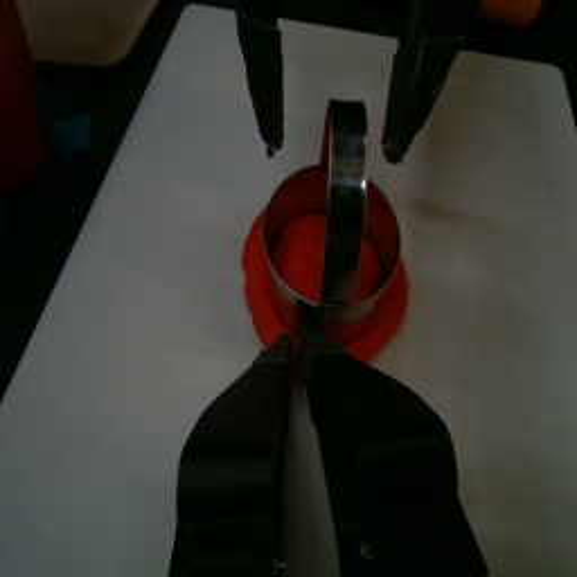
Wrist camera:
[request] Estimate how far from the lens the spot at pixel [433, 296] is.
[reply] Roughly 163mm.
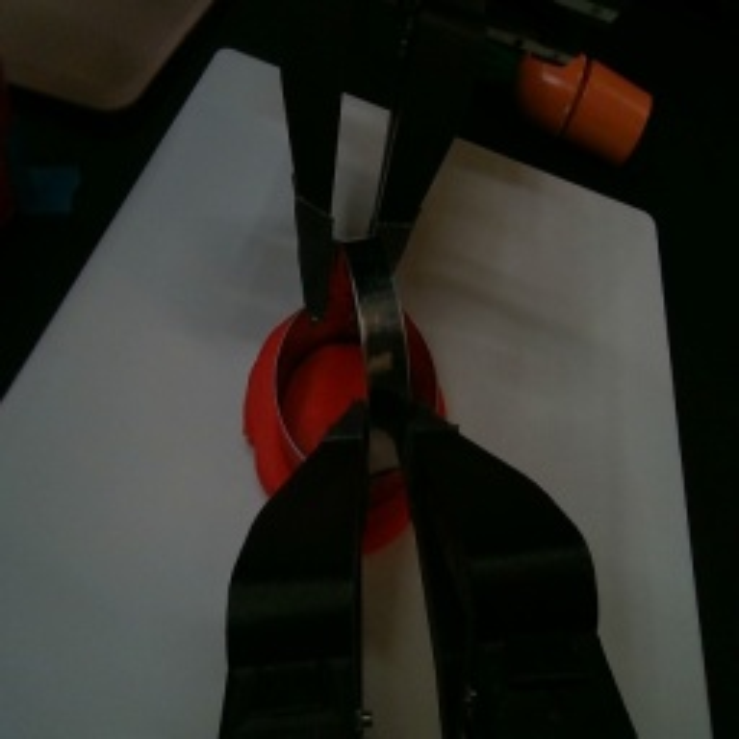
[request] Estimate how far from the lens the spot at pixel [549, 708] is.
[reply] Roughly 64mm.
